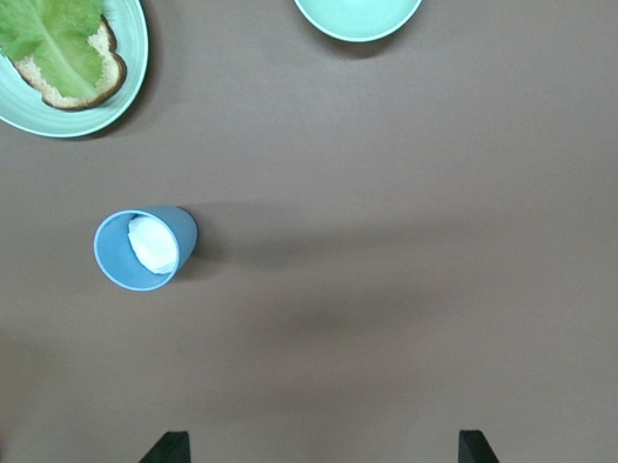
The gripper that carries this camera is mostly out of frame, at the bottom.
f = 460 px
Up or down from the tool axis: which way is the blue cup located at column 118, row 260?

Go up.

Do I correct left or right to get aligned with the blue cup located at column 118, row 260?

My answer: left.

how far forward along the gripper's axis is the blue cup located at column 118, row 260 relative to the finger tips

Estimated 11.6in.

